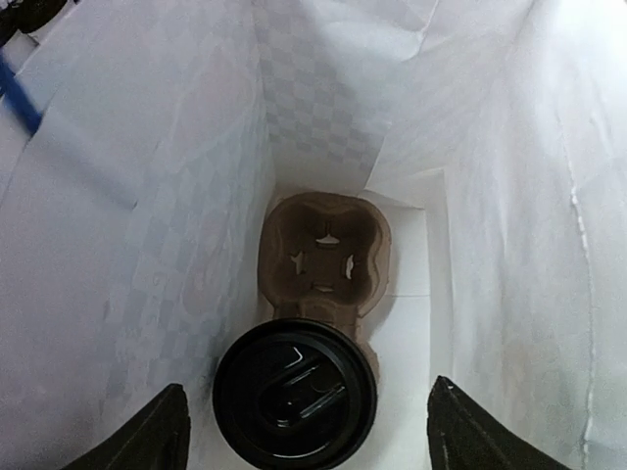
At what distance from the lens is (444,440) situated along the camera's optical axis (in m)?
0.077

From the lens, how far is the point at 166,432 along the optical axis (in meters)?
0.071

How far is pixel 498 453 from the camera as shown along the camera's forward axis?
0.053m

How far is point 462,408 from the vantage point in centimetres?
7.2

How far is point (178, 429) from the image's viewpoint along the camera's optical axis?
0.079 metres

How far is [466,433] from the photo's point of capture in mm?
65

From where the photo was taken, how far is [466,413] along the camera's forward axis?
7.0 cm

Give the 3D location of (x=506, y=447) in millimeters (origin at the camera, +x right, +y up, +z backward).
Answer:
(43, -47, -54)

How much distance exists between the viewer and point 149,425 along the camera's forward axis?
0.218 ft

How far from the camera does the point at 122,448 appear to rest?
55 millimetres
